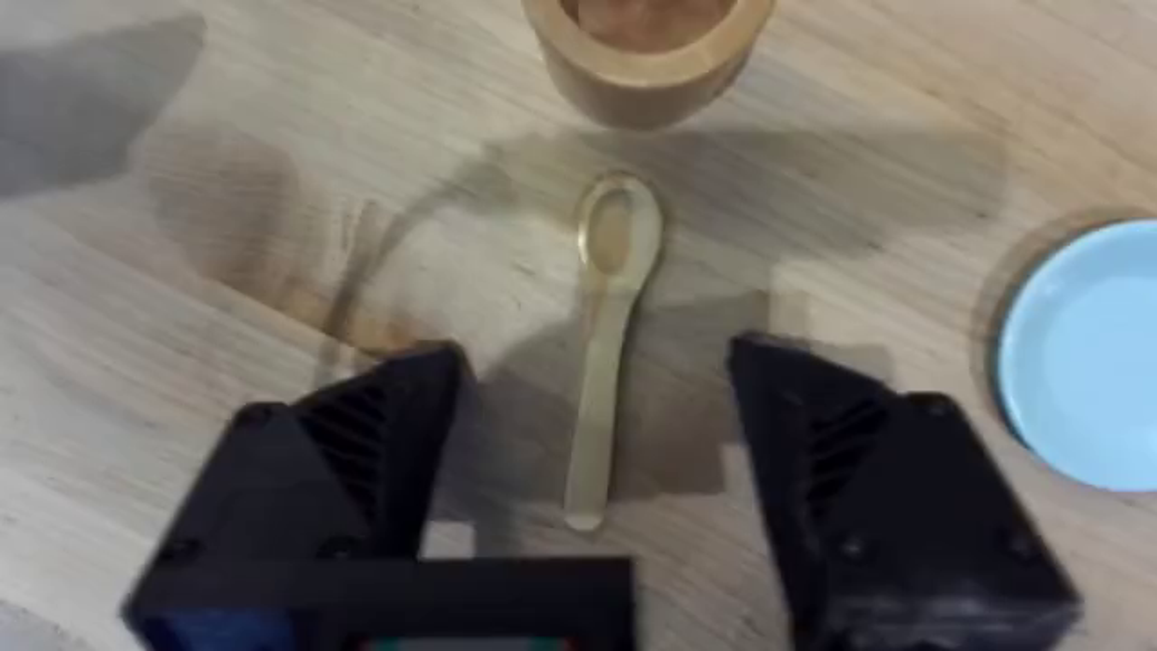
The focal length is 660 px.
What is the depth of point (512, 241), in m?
0.205
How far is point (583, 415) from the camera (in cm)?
20.8
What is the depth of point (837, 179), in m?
0.198
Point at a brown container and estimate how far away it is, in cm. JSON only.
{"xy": [637, 89], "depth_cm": 14.5}
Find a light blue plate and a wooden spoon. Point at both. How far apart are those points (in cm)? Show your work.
Light blue plate: pixel (1078, 335), depth ≈ 19.6 cm
Wooden spoon: pixel (620, 214), depth ≈ 20.0 cm
Offset in the image plane ≈ 14.0 cm
Depth offset = 20.0 - 19.6 = 0.4 cm
Straight-line distance = √(offset in the image plane² + depth offset²) = √(14.0² + 0.4²) = 14.0 cm
